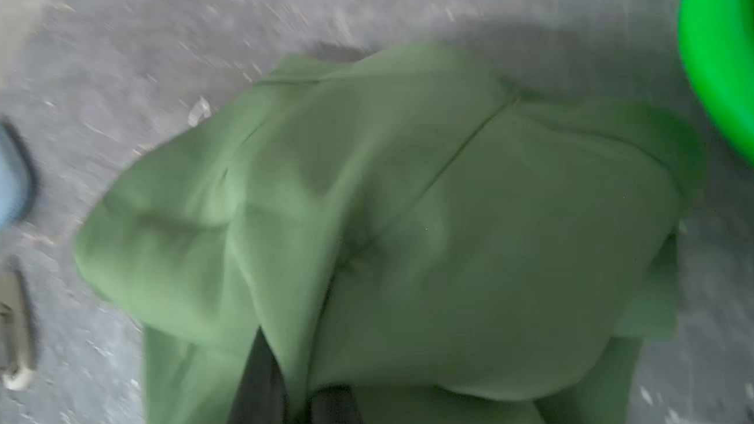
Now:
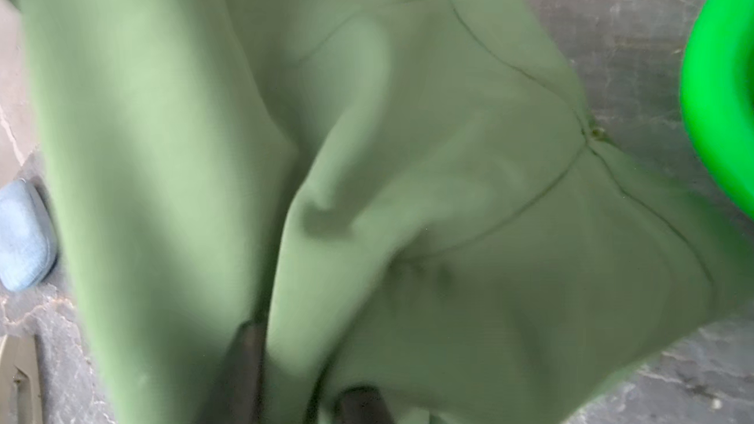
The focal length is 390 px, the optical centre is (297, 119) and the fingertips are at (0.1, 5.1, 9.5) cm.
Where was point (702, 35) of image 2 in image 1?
out of view
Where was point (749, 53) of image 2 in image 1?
out of view
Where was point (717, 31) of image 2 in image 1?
out of view
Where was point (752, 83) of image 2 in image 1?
out of view
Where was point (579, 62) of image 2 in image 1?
out of view
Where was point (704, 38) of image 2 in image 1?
out of view
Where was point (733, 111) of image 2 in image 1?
[735, 39]
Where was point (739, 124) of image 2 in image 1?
[740, 52]
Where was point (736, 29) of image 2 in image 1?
out of view
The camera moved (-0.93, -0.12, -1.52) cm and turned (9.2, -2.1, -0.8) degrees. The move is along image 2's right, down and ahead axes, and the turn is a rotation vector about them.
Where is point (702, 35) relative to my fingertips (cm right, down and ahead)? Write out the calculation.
Match in image 1: out of view, so can't triangulate
Depth ≈ 14.6 cm
Right of the camera = (x - centre x) · depth / focal length = (702 - 297) · 14.6 / 390 = 15.2 cm
Down from the camera = (y - centre y) · depth / focal length = (35 - 119) · 14.6 / 390 = -3.1 cm
From the fingertips = (right, down, depth) - fingertips = (15.2, -3.1, 14.6) - (0.1, 5.1, 9.5) = (15.1, -8.2, 5.1) cm
Between the fingers? no
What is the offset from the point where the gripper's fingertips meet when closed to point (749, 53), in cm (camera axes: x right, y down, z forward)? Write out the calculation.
Match in image 1: out of view, so can't triangulate
Depth ≈ 13.9 cm
Right of the camera ≈ 16.2 cm
Down from the camera ≈ -2.2 cm
From the fingertips = (right, down, depth) - fingertips = (16.2, -2.2, 13.9) - (0.1, 5.1, 9.5) = (16.1, -7.3, 4.4) cm
Between the fingers? no
